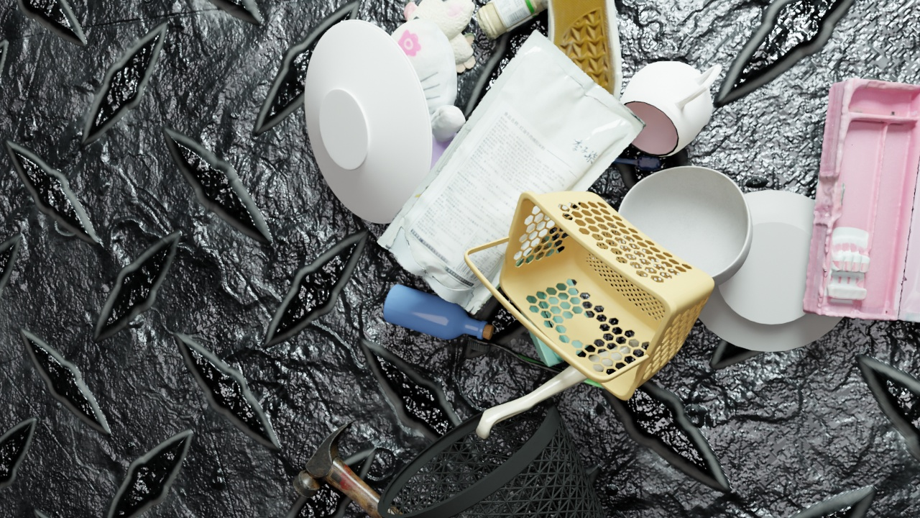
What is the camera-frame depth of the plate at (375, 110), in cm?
74.6
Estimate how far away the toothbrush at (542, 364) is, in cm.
77.7
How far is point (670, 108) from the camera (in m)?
0.626
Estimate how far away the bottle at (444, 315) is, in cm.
78.8
